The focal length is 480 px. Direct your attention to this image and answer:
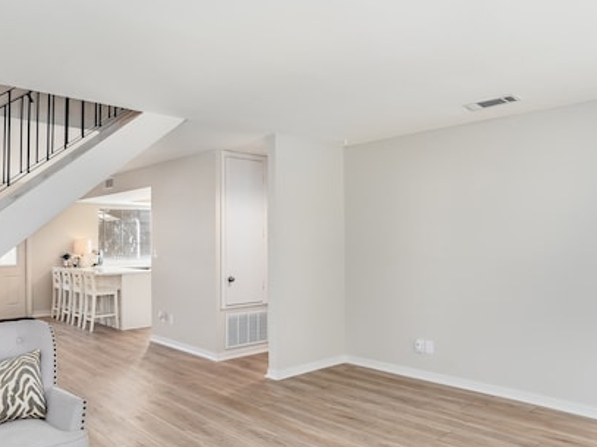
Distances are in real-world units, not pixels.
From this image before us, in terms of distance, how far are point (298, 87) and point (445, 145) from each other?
1882 millimetres

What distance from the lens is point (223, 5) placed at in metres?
2.27

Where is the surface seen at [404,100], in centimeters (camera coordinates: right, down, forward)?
(82, -96, 379)

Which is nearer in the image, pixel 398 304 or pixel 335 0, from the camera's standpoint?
pixel 335 0

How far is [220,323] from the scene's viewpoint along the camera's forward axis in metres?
5.55

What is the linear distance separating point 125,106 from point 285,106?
1308mm

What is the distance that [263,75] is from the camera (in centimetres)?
323

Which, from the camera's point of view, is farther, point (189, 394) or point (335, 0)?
point (189, 394)

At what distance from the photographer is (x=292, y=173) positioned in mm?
5036

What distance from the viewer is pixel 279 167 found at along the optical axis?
16.1 ft

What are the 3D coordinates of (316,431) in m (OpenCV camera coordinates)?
(0.13, 1.52, 3.45)

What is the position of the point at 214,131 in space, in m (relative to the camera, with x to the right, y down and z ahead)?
(-0.84, -0.91, 4.78)

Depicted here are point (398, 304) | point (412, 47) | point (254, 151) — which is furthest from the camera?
point (254, 151)

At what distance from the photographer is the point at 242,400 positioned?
4106mm

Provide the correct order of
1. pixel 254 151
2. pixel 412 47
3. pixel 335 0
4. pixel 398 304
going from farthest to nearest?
pixel 254 151 → pixel 398 304 → pixel 412 47 → pixel 335 0

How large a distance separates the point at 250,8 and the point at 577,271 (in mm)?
3239

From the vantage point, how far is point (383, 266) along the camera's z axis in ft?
16.9

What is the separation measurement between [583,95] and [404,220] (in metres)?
1.90

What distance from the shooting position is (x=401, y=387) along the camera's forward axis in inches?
177

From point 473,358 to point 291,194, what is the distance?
2363 millimetres

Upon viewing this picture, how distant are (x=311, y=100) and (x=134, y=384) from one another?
3132mm

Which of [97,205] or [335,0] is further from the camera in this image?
[97,205]

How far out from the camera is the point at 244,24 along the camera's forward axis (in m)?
2.46
